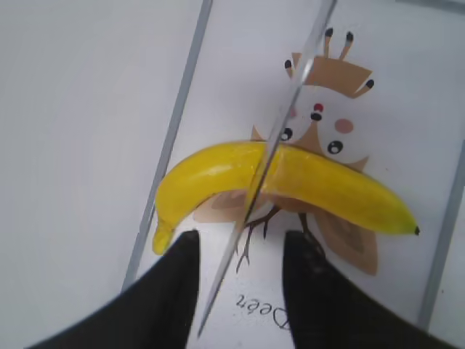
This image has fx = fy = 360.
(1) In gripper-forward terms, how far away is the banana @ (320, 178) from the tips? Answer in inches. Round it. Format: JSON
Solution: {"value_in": 5}
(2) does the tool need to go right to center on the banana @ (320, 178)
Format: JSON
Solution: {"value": true}
